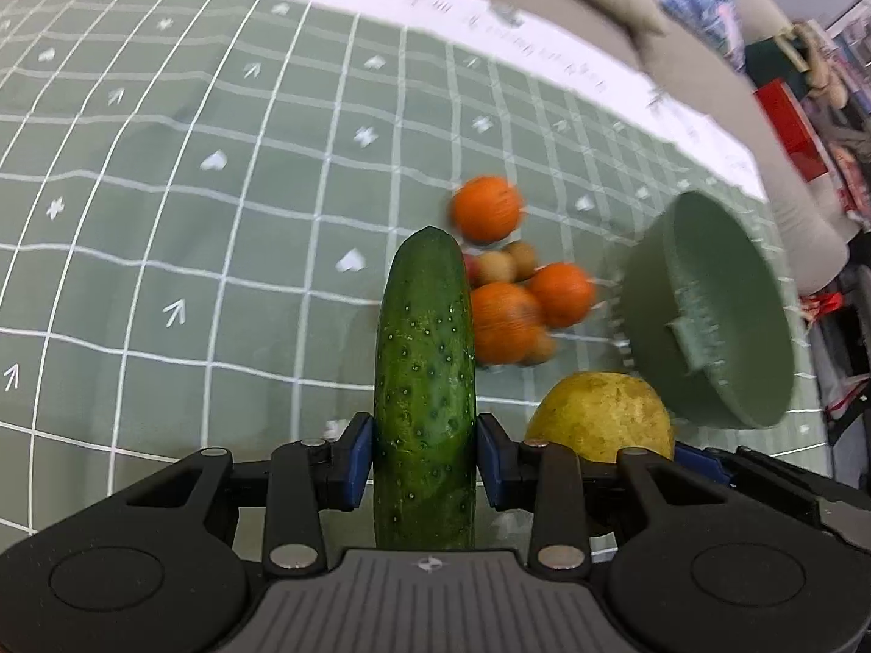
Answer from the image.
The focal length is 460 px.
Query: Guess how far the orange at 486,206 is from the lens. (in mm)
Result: The depth is 280mm.
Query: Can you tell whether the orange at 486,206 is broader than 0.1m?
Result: no
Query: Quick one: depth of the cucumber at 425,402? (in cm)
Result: It's 13.8cm away.
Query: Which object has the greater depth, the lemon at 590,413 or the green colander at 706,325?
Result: The green colander lies farther out.
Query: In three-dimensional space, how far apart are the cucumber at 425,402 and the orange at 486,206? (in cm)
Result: Approximately 17.6cm.
